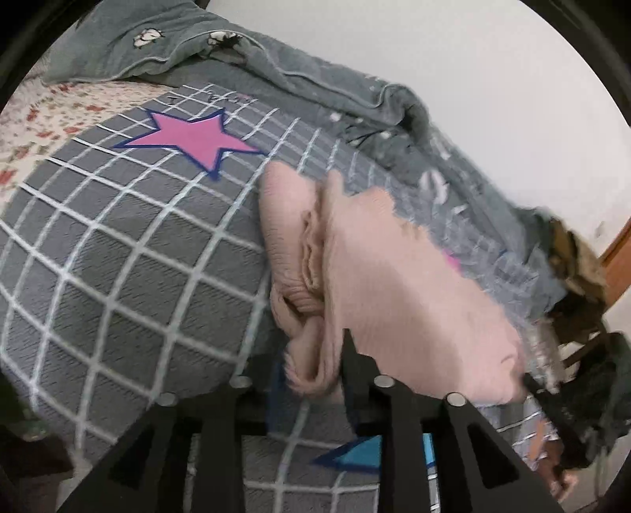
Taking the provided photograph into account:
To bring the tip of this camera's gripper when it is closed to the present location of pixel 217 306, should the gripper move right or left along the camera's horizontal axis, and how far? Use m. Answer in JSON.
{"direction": "left", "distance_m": 0.054}

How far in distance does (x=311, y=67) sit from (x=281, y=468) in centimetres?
62.3

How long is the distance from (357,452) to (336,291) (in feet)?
0.368

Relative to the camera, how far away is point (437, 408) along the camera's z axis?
6.8cm

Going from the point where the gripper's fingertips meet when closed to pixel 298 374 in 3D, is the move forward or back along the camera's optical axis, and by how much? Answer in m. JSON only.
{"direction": "back", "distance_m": 0.022}

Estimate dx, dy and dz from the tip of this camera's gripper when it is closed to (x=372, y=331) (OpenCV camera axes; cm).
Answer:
(3.5, -0.2, 0.5)

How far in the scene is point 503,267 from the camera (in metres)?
0.507

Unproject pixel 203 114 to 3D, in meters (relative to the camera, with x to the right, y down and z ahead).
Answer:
(-0.153, -0.227, 0.264)

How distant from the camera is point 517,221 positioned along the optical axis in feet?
1.887

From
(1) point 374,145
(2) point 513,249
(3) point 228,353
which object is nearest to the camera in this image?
(3) point 228,353

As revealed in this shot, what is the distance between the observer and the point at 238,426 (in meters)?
0.061

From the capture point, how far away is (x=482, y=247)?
0.503m

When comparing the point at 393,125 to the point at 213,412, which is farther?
the point at 393,125

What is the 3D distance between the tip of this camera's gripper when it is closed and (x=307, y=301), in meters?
0.021

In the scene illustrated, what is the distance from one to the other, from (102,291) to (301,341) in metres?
0.120

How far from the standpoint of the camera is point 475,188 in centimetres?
50.4

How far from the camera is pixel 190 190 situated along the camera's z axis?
0.168m

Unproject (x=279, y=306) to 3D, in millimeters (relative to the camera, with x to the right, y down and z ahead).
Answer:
(-18, 18, 138)

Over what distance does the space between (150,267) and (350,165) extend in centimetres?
36.6

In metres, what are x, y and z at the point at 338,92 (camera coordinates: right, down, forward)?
(0.054, -0.370, 0.391)

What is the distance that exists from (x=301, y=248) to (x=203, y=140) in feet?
0.633

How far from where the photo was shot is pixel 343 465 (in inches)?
4.93

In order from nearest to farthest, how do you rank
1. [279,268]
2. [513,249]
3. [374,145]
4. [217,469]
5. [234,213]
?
[217,469], [279,268], [234,213], [374,145], [513,249]

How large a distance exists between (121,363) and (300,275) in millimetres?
117

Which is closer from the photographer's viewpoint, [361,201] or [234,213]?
[234,213]

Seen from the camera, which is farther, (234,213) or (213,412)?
(234,213)

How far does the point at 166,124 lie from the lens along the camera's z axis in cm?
21.3
